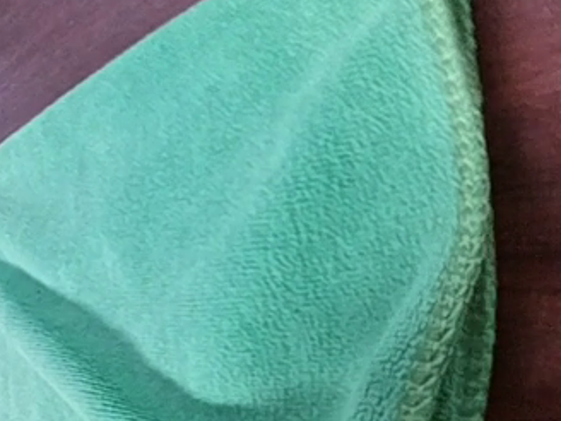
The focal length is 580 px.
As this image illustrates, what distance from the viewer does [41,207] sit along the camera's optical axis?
21.4 cm

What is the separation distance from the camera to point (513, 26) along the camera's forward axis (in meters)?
0.102

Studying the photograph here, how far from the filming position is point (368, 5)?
0.375 feet

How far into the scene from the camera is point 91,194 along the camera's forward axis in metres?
0.188

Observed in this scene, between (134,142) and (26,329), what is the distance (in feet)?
0.286

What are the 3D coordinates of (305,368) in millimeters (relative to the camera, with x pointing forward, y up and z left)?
(118, -33, -5)

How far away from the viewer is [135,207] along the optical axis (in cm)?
17.0

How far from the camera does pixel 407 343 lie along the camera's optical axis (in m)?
0.097

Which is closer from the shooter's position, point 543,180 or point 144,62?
point 543,180

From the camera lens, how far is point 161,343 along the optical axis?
15.3cm

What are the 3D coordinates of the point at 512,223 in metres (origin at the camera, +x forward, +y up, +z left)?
(0.100, -0.002, -0.042)

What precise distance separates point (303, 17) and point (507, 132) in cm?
5.4

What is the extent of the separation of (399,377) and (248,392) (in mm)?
44

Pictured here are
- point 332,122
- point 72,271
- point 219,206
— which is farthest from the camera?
point 72,271

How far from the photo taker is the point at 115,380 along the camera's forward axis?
0.518ft

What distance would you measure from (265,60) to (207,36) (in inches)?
0.94

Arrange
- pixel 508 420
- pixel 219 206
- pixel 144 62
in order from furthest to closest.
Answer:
pixel 144 62, pixel 219 206, pixel 508 420

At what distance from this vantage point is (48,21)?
0.253m

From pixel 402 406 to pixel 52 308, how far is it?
0.146 metres

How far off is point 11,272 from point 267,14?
0.531ft

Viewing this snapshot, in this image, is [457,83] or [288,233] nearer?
[457,83]

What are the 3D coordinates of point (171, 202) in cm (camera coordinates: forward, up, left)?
(15.8, 0.2, 3.0)
